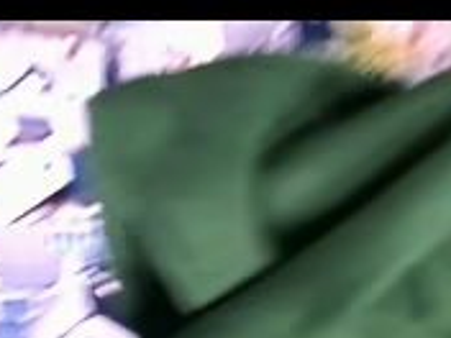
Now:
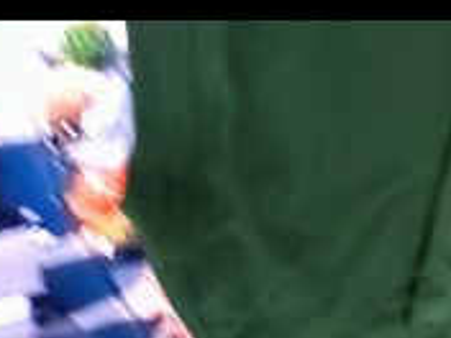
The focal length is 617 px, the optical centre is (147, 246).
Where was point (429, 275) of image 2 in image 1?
out of view
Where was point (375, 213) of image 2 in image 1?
out of view
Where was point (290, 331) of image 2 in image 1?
out of view
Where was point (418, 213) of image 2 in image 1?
out of view
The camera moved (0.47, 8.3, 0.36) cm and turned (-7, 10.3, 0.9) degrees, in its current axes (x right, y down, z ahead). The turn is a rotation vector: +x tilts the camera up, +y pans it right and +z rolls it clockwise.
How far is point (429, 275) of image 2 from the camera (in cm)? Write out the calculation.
Same point in image 1: out of view, so can't triangulate
Depth by eye ~ 38.2 cm
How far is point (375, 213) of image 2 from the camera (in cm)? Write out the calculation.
Same point in image 1: out of view, so can't triangulate
Depth by eye ~ 34.6 cm
